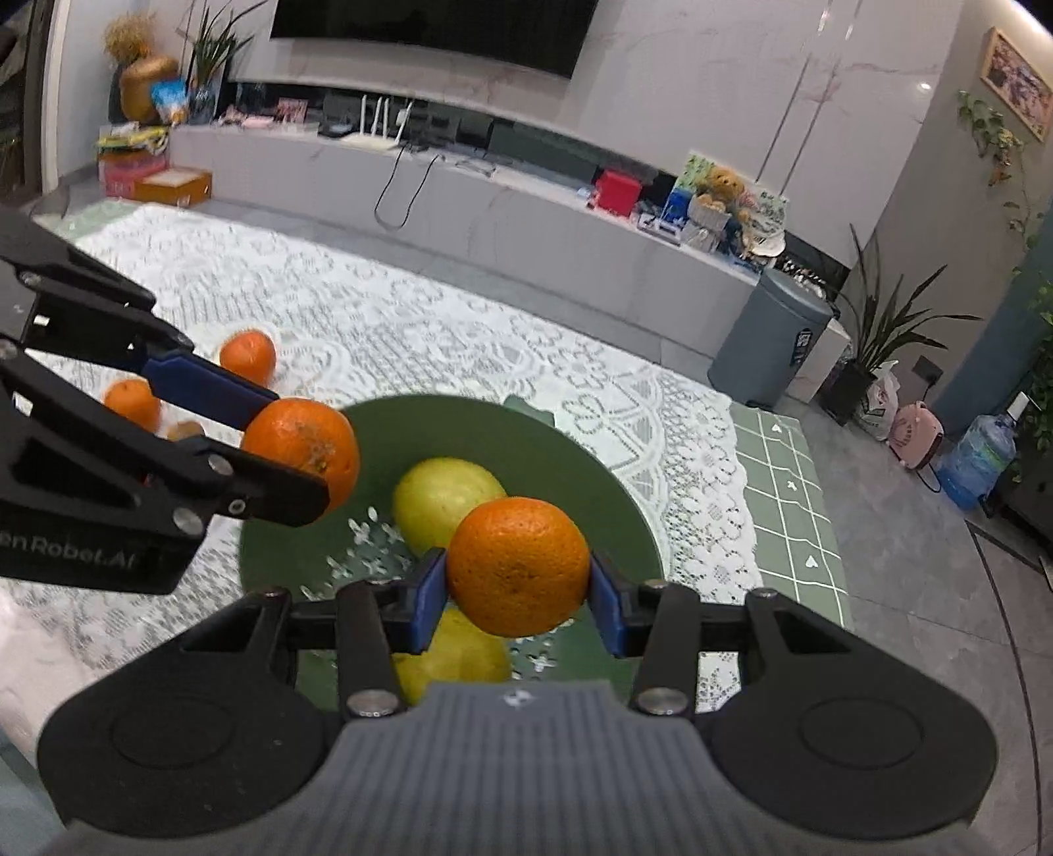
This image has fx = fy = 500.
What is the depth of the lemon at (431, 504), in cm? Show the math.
Actual size ≈ 5.6 cm
Edges: (400, 532), (477, 465)
Size in pixels = √((477 - 400)² + (532 - 465)²) = 102 px
Depth = focal length × actual size / size in pixels = 500 × 5.6 / 102 = 27.5 cm
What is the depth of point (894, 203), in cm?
124.8
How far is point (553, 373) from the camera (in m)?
0.478
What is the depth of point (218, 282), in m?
0.447
